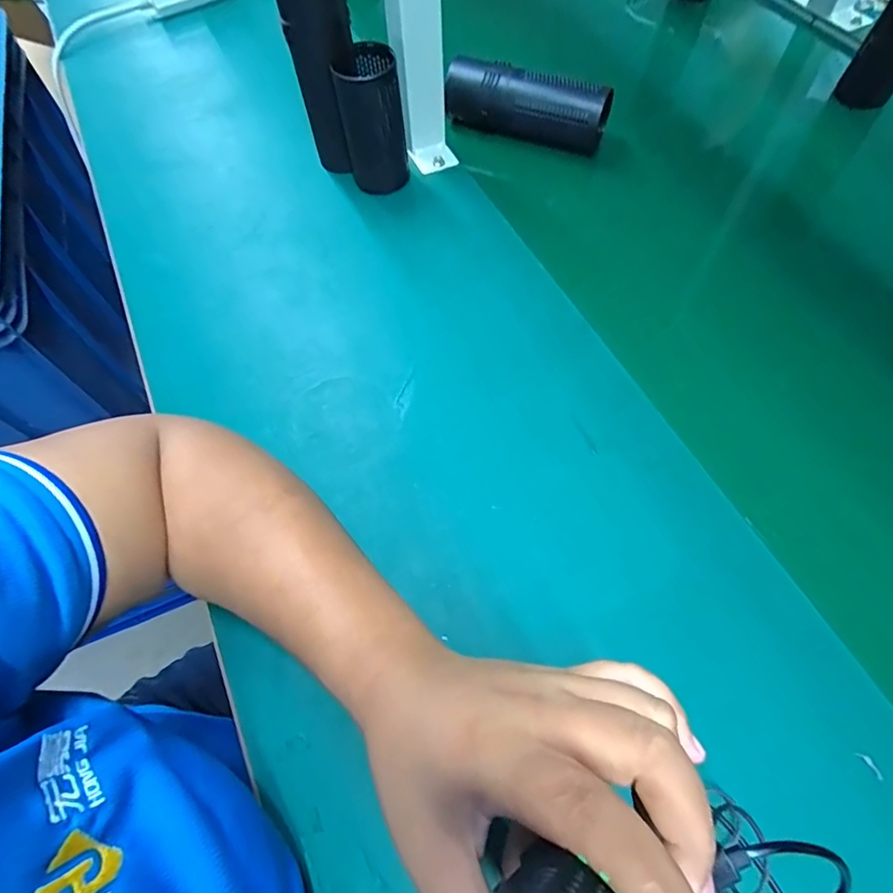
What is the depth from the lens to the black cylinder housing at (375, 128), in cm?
47.1
